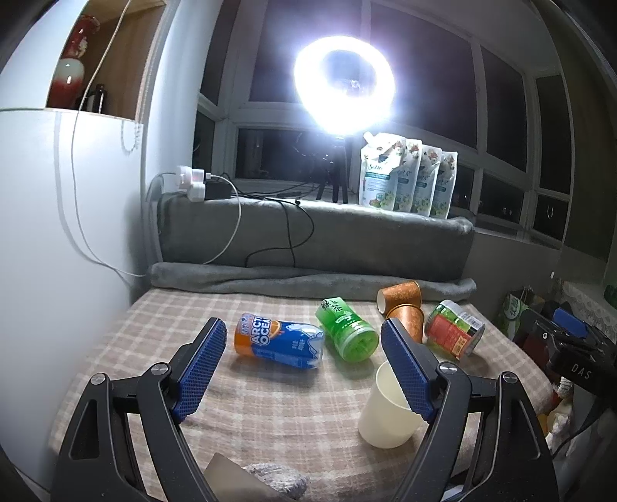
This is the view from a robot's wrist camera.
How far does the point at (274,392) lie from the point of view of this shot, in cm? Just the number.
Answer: 27.2
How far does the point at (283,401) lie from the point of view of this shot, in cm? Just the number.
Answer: 26.0
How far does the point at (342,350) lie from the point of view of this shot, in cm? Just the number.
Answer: 32.1
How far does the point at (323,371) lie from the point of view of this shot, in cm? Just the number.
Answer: 31.9
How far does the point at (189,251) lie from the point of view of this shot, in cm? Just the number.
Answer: 52.0
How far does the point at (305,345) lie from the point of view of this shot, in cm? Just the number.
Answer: 29.8
